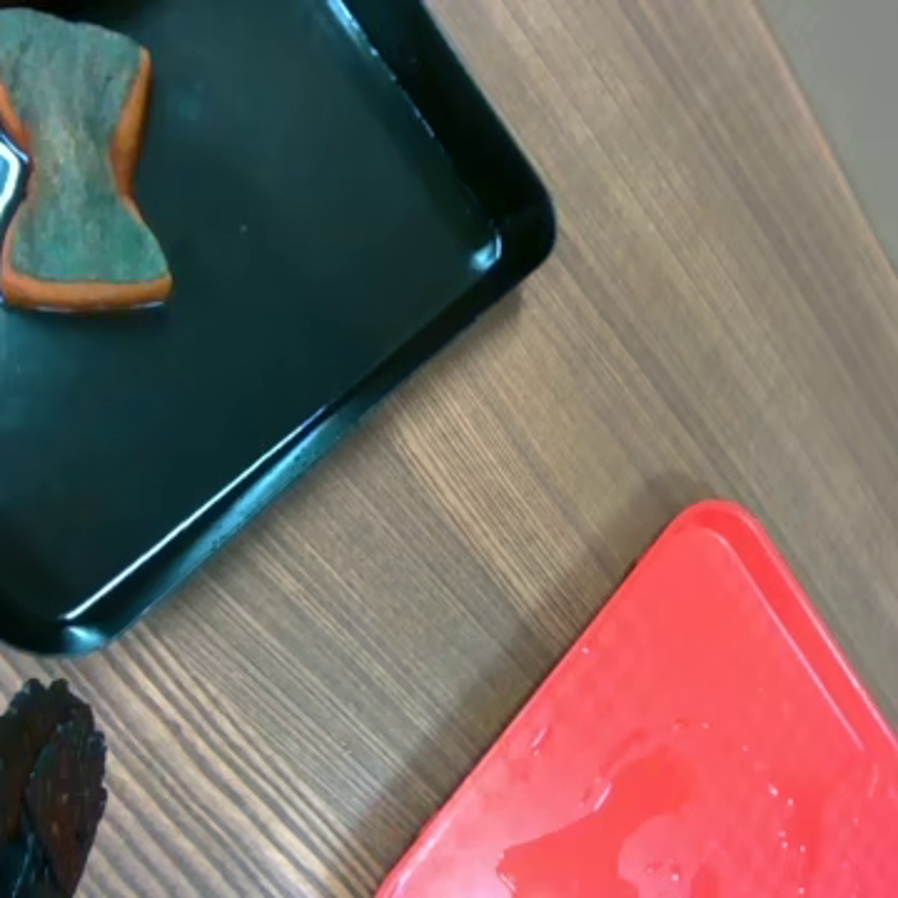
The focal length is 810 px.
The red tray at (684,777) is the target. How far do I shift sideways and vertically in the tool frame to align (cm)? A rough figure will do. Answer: 10 centimetres right / 26 centimetres down
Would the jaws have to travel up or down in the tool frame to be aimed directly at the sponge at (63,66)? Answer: Up
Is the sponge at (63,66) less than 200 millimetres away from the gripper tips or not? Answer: No
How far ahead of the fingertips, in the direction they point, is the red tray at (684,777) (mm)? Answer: Approx. 232 millimetres
